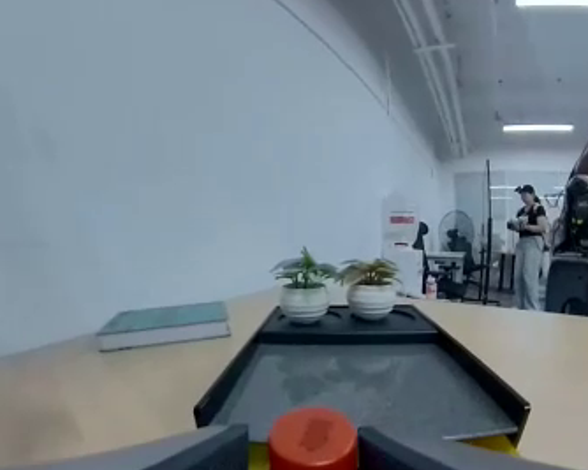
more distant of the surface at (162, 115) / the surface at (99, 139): The surface at (162, 115).
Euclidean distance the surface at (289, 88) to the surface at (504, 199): 16.1 ft.
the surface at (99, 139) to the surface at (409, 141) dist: 10.7 ft.
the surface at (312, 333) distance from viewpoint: 0.9 ft.
